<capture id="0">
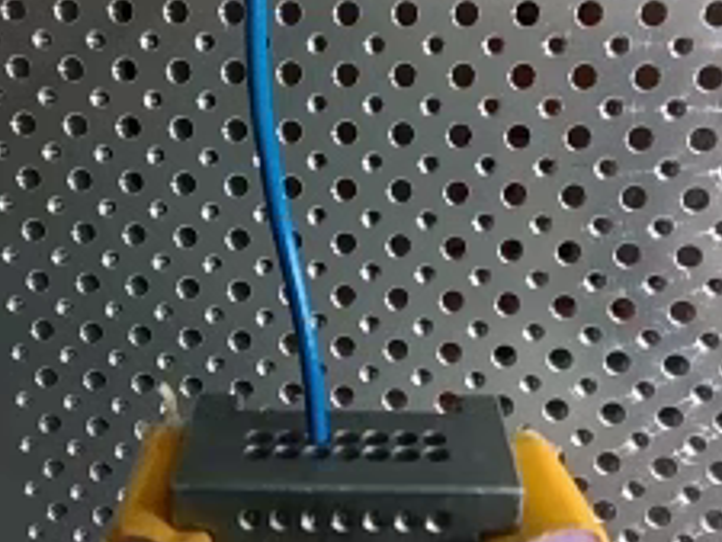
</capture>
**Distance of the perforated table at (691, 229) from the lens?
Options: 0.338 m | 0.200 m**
0.338 m

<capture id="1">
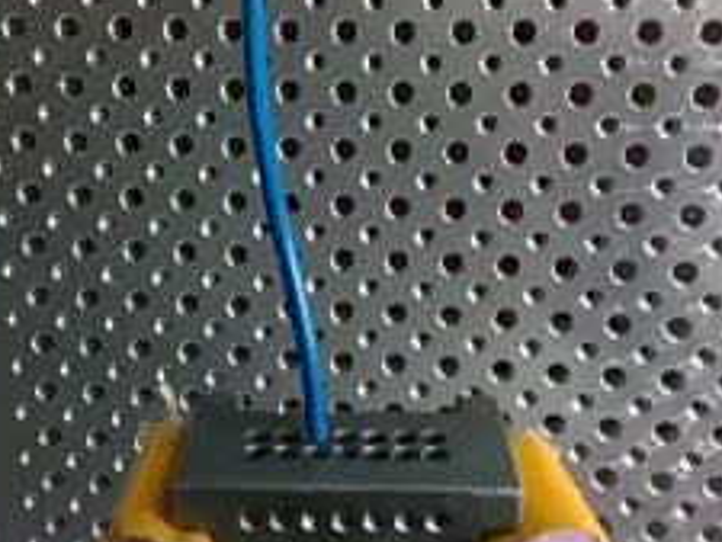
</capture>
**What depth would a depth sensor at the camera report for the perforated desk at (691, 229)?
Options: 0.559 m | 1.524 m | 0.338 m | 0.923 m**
0.338 m

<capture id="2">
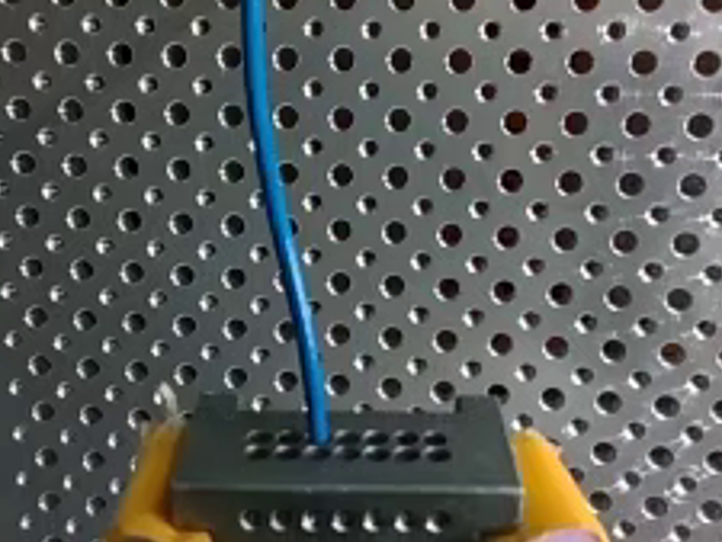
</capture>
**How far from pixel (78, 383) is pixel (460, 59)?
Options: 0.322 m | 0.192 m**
0.192 m

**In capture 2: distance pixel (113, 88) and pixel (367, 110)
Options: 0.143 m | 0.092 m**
0.092 m

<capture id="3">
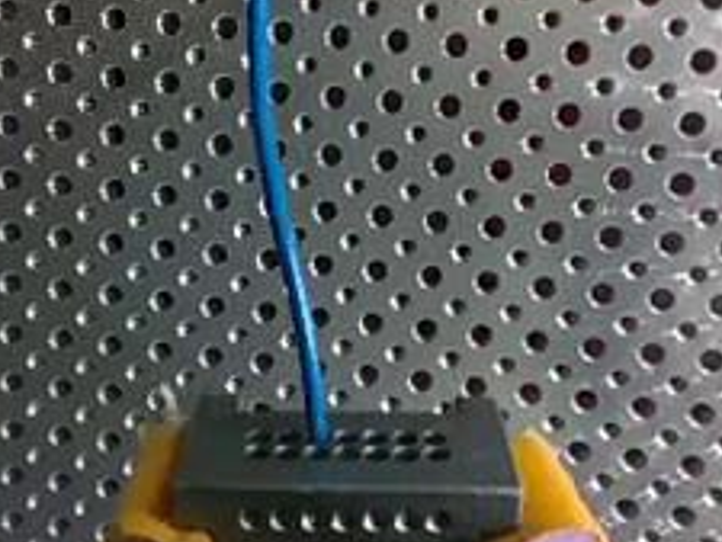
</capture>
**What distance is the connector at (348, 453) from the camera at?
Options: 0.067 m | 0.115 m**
0.115 m

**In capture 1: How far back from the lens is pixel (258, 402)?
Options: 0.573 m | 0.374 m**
0.374 m

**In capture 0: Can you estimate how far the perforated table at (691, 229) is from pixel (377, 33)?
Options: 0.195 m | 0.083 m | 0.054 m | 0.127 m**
0.127 m

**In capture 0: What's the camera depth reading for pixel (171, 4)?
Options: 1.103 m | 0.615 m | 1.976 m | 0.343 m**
0.343 m

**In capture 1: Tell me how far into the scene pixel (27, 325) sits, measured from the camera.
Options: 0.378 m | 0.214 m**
0.378 m

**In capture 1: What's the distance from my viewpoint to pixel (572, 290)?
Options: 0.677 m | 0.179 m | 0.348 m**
0.348 m

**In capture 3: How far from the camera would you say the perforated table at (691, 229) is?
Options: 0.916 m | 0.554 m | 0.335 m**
0.335 m

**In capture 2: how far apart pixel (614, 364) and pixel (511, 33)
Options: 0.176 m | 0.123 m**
0.123 m

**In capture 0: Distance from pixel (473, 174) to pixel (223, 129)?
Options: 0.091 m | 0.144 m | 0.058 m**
0.091 m

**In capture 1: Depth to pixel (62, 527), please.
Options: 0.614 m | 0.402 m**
0.402 m

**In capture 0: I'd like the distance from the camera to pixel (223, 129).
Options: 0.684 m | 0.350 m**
0.350 m

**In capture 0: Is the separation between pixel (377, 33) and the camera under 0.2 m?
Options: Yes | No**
No

